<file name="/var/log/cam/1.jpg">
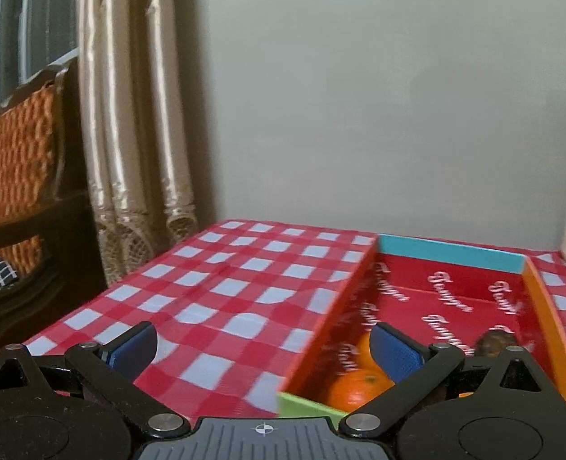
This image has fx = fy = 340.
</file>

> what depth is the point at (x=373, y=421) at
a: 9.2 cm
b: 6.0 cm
b: 6.0 cm
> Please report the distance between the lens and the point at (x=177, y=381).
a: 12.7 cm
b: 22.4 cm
b: 22.4 cm
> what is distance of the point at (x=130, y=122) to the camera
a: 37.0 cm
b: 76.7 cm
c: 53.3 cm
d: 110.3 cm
c: 53.3 cm
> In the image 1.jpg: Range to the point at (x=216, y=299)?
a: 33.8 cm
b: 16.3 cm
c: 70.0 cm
a: 33.8 cm
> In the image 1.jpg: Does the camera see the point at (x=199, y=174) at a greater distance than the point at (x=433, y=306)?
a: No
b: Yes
b: Yes
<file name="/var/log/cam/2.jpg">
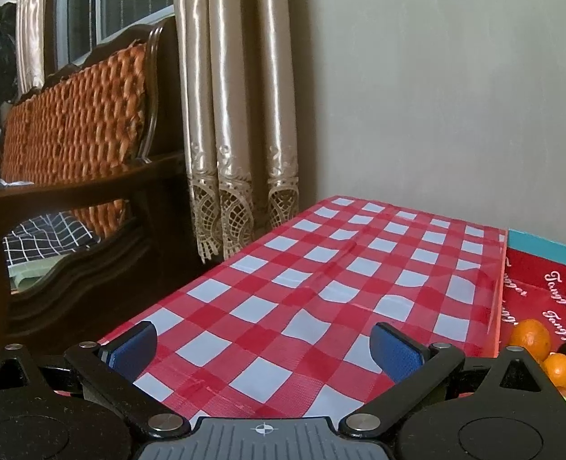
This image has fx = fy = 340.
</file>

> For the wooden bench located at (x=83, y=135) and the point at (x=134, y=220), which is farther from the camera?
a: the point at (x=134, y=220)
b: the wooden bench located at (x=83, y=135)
b: the wooden bench located at (x=83, y=135)
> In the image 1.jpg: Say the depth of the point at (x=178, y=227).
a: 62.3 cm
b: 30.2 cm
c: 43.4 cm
a: 62.3 cm
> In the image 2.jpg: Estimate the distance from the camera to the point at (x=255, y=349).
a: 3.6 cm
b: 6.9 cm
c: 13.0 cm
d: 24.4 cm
d: 24.4 cm
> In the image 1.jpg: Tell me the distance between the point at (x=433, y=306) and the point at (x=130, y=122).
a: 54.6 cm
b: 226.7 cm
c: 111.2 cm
a: 54.6 cm
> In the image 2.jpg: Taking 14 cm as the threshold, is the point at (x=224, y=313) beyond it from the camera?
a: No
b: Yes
b: Yes
